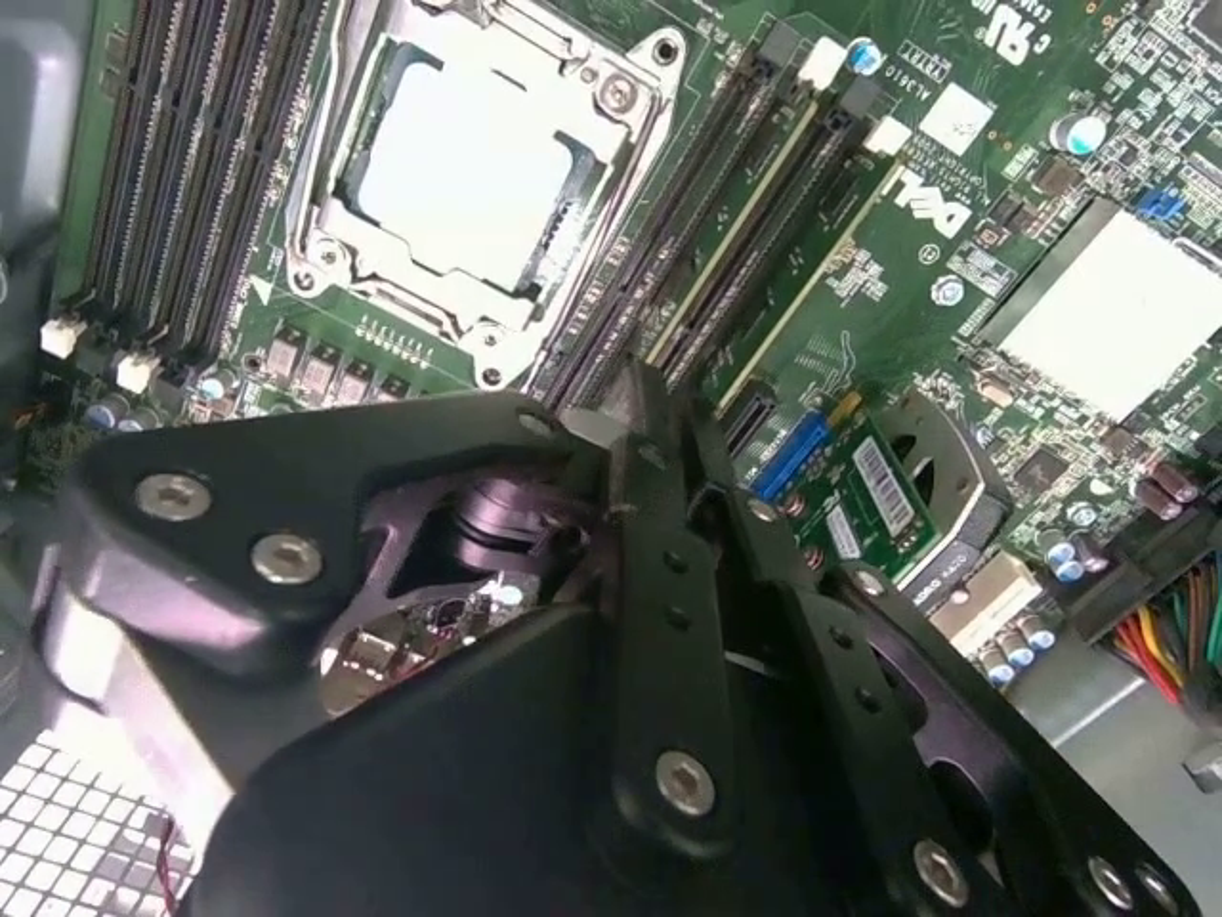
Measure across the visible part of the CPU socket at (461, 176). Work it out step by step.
Real span ≈ 7.9 cm
Endpoints: (308, 136), (622, 219)
Span in pixels = √((622 - 308)² + (219 - 136)²) = 325 px
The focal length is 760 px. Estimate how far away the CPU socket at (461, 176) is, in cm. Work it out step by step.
Distance = focal length × real span / span in pixels = 760 × 7.9 / 325 = 18.5 cm
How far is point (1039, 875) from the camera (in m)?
0.083
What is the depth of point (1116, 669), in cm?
23.2
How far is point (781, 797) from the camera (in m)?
0.076
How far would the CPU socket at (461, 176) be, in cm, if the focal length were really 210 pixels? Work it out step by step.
Distance = focal length × real span / span in pixels = 210 × 7.9 / 325 = 5.1 cm
